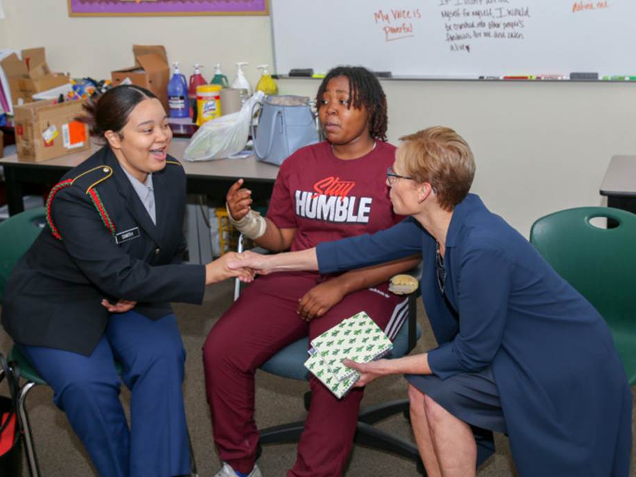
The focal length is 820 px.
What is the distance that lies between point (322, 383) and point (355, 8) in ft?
7.74

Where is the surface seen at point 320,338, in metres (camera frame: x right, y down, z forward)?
(0.01, 0.26, 2.16)

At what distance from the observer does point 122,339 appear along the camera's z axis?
2282mm

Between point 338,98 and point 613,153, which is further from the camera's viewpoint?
point 613,153

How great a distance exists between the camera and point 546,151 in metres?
3.87

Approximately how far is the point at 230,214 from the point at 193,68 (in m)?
2.17

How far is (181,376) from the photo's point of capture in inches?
90.2

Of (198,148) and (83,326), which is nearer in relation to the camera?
(83,326)

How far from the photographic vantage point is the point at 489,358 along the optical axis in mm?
1888

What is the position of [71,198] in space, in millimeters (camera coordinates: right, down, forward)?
(-652, -105, 2171)

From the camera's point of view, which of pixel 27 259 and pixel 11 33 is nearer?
pixel 27 259

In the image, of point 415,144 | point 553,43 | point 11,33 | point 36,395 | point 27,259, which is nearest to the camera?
point 415,144

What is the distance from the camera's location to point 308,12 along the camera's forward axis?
13.4ft

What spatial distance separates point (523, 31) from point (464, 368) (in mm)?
2257

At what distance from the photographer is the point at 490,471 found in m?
2.50

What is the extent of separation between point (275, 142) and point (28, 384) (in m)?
1.47

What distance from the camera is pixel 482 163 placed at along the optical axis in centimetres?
401

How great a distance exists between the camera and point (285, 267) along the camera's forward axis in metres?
2.41

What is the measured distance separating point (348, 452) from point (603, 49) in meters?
2.32

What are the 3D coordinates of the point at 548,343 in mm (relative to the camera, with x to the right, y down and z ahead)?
(535, 243, 1885)

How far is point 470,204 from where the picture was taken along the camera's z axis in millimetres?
1957

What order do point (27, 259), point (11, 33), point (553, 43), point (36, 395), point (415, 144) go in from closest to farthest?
point (415, 144) < point (27, 259) < point (36, 395) < point (553, 43) < point (11, 33)

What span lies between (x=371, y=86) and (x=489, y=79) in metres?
1.41
